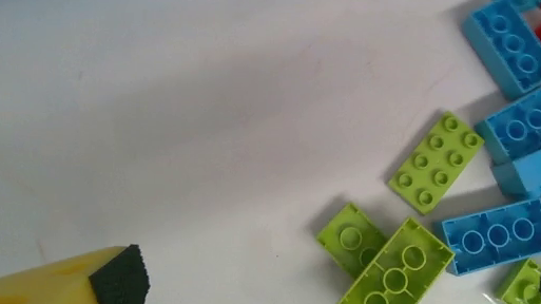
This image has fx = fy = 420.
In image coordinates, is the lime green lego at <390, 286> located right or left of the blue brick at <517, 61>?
Left

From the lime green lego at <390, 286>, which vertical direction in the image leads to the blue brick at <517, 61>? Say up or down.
Up

